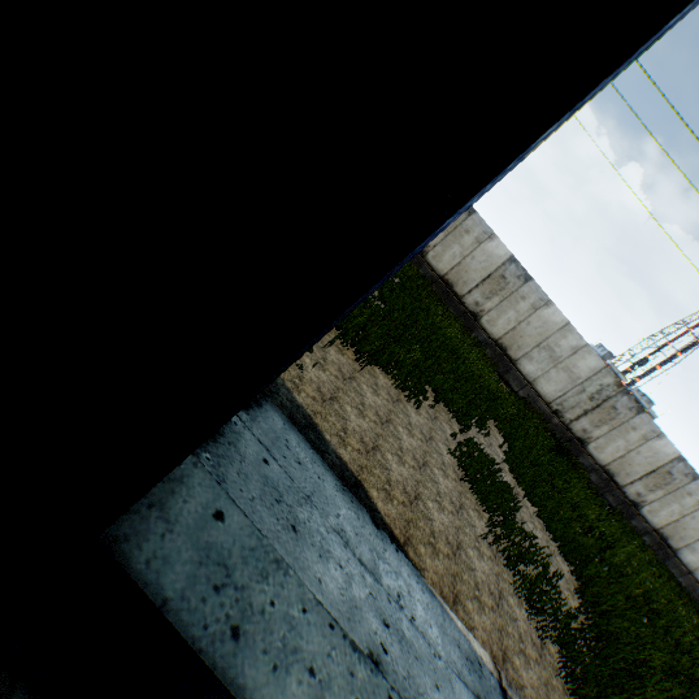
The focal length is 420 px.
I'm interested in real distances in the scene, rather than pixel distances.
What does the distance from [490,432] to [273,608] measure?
33.2 feet

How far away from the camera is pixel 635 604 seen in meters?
11.0

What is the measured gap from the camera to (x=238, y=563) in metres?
2.83

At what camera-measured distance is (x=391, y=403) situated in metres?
7.97

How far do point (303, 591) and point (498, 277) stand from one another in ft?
53.9

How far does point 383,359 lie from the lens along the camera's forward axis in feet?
27.6

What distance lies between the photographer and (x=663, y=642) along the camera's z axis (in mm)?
10782

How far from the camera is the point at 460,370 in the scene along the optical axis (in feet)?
40.0

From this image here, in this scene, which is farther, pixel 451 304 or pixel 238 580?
pixel 451 304

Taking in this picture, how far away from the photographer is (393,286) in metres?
13.3

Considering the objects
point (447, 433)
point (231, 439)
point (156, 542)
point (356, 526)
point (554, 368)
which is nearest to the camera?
point (156, 542)

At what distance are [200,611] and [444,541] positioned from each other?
463cm

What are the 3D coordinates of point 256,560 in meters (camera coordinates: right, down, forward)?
(-0.62, 1.44, 2.94)

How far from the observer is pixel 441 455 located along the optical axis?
816 cm

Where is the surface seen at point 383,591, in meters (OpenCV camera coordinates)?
(0.35, 2.33, 4.09)

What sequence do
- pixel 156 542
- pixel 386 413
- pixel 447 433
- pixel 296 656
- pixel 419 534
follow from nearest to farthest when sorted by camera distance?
pixel 156 542 → pixel 296 656 → pixel 419 534 → pixel 386 413 → pixel 447 433

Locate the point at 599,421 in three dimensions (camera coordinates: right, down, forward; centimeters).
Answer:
(1089, 313, 1753)

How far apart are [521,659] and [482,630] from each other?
89cm

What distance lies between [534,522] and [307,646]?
8.60 meters

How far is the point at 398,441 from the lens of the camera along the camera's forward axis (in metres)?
7.19

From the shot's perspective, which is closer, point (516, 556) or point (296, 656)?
point (296, 656)

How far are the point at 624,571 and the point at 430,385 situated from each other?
8.29m

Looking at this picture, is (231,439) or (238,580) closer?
(238,580)
